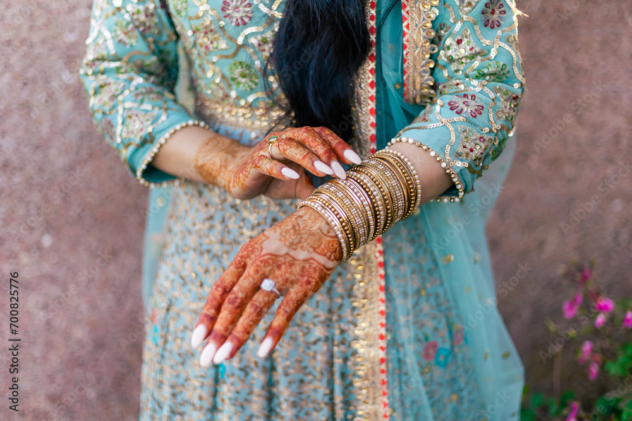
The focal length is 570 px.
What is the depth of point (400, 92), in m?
0.685
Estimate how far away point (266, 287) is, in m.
0.505
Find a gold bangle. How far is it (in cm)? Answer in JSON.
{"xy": [382, 193], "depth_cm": 56.4}
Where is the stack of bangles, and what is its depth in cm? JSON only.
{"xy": [368, 199], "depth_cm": 55.5}
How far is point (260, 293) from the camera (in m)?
0.504
